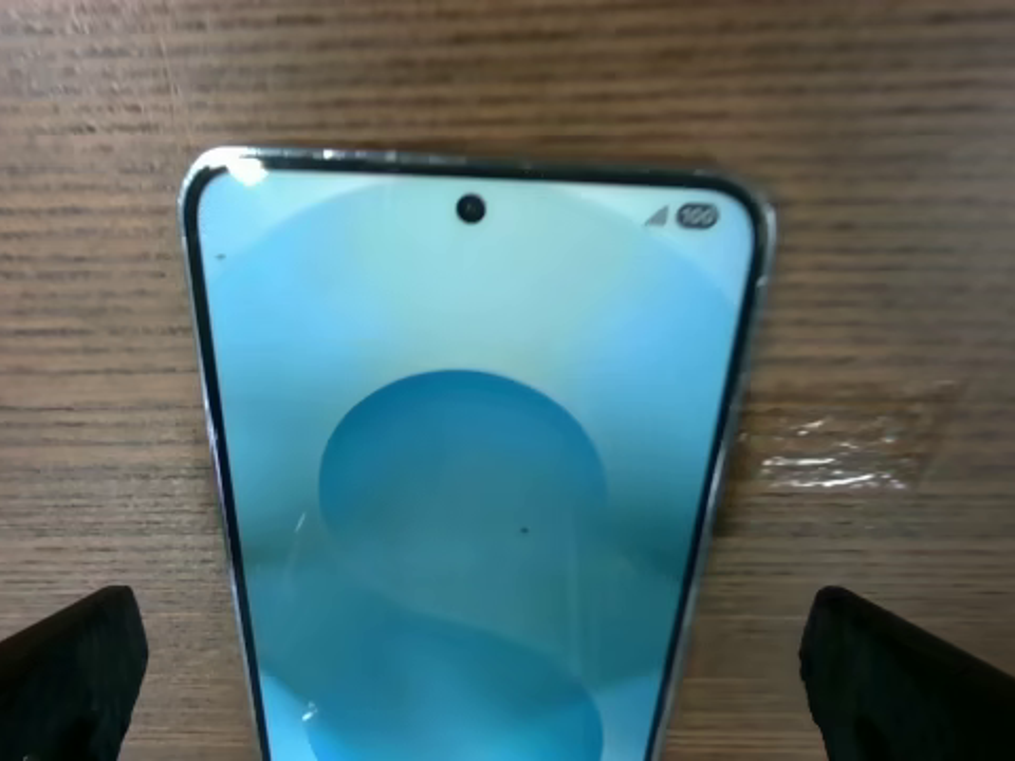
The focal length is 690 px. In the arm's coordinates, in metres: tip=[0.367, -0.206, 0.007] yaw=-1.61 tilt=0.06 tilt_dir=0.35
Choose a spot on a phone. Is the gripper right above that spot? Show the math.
Phone: pixel (470, 677)
Where the gripper would land: (476, 578)
Offset right in the picture ≈ -0.001 m
Offset up in the picture ≈ -0.020 m
Picture right, in the arm's axes = (cos(yaw), sin(yaw)) = (cos(-1.61), sin(-1.61)) = (-0.039, -0.999)
Picture up, in the arm's axes = (-sin(yaw), cos(yaw)) = (0.999, -0.039)
Move = offset right × picture right + offset up × picture up = -0.001 × (-0.039, -0.999) + (-0.020) × (0.999, -0.039) = (-0.020, 0.002) m
Goal = tip + move = (0.367, -0.206) + (-0.020, 0.002) = (0.347, -0.204) m
Length of the move = √((-0.020)² + 0.002²) = 0.02010 m
Lined up (within 0.02 m)? 0.02010 ≥ 0.02, so no
